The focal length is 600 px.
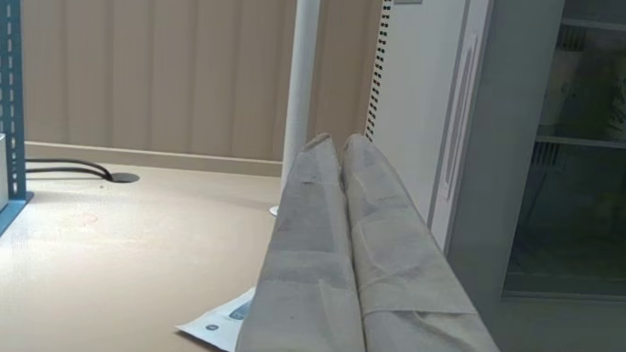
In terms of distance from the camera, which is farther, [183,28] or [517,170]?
[183,28]

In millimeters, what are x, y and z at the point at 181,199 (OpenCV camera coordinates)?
(-208, 36, 936)

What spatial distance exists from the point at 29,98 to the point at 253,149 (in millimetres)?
404

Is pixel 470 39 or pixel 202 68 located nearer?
pixel 470 39

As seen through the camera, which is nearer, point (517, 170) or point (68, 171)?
point (517, 170)

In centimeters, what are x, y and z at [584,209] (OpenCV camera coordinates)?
(36.3, 4.5, 82.2)

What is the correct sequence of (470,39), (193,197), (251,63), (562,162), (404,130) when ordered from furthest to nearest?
(251,63) > (193,197) > (562,162) > (404,130) > (470,39)

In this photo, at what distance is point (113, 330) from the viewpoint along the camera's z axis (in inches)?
22.14

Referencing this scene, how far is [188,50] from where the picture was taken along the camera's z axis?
41.18 inches

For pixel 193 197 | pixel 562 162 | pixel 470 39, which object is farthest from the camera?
pixel 193 197

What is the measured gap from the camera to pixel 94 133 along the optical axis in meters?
1.077

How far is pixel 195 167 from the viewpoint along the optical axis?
109.3 centimetres

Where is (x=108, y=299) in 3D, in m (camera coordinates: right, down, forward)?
(-0.215, 0.129, 0.619)

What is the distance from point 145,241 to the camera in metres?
0.772

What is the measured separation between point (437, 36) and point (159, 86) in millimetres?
629

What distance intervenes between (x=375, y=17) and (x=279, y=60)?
181 mm

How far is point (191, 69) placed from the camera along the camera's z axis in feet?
3.468

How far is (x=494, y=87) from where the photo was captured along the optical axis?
48.2 cm

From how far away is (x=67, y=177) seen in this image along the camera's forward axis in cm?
98.5

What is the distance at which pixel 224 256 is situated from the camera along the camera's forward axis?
752 millimetres

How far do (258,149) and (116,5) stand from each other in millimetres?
347

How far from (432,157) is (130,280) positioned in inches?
14.09

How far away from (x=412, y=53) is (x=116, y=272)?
16.09 inches
